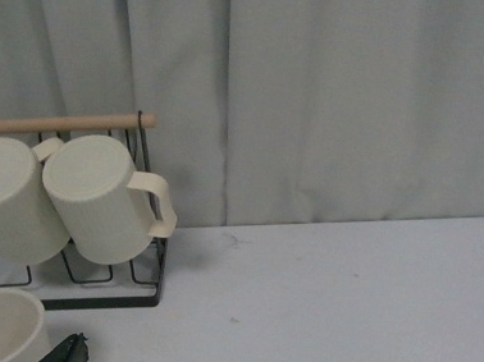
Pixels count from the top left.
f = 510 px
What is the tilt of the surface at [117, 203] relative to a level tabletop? Around 75°.
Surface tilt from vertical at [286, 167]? Around 9°.
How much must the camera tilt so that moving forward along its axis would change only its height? Around 63°.
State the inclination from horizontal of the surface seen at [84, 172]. Around 29°.
